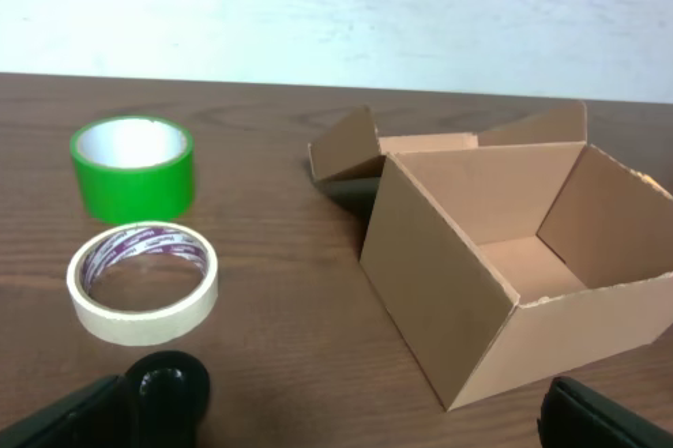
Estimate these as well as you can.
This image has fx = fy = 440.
[request] In a vertically flipped version of this photo, is the tape roll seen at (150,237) on the right or left?
[reply] Left.
[request] Would the tape roll be right of centre in a horizontally flipped copy of this image?
[reply] Yes.
